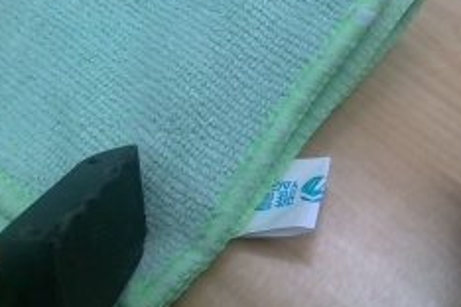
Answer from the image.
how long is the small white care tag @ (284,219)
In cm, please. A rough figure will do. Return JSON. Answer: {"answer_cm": 2}
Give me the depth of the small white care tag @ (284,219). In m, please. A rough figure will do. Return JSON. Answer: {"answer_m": 0.10}
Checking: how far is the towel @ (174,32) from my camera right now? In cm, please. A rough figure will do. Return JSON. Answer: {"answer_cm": 10}
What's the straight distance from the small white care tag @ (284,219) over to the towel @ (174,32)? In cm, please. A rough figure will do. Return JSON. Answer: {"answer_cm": 5}
